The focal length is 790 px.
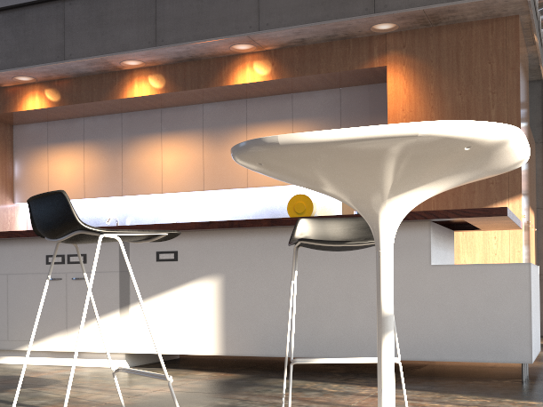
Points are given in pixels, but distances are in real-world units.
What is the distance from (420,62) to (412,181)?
4815 mm

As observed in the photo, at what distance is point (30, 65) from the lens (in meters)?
7.74

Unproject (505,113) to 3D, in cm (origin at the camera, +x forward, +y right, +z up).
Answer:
(654, 188, 72)

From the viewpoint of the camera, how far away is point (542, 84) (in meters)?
8.62

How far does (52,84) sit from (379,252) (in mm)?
6535

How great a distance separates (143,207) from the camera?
28.2ft

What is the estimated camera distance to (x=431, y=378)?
4.56 meters

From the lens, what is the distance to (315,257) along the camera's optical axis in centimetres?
480

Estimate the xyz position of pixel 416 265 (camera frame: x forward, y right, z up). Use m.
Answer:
(4.57, 0.84, -0.36)

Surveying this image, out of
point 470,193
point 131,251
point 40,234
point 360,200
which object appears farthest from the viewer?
point 470,193

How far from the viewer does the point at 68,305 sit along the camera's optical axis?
5418 mm

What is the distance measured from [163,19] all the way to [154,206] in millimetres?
2162

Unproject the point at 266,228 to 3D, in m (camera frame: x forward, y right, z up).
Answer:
(4.94, -0.03, -0.16)

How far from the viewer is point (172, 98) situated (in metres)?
7.93

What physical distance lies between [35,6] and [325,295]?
185 inches

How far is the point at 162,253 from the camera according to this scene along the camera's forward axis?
5.19 metres

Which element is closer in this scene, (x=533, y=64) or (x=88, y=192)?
(x=533, y=64)

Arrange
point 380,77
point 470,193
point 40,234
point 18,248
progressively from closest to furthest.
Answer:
1. point 40,234
2. point 18,248
3. point 470,193
4. point 380,77

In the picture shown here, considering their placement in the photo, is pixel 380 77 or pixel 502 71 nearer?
pixel 502 71

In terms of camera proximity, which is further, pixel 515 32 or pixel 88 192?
pixel 88 192

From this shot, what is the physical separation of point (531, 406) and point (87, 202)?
636 centimetres

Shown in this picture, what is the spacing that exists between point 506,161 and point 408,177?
302 millimetres

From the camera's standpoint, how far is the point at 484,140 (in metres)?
2.03
